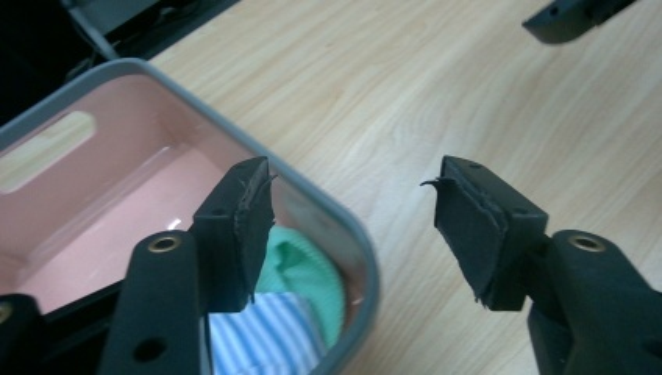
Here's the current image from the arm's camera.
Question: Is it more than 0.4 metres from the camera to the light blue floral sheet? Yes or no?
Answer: Not found

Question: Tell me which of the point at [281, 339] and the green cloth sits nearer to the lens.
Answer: The point at [281, 339]

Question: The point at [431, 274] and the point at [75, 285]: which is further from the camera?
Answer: The point at [75, 285]

